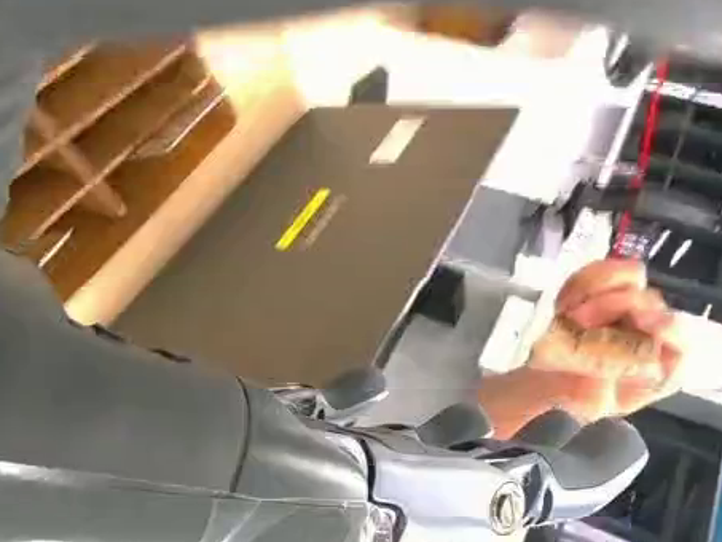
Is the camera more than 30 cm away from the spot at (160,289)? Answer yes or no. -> yes
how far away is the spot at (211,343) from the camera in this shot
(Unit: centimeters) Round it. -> 54 cm or so.
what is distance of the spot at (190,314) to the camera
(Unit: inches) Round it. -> Roughly 22 in.
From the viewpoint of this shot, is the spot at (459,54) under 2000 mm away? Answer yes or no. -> yes
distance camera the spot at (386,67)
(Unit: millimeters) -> Roughly 903 mm.
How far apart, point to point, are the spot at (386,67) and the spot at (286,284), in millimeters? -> My estimate is 455 mm.
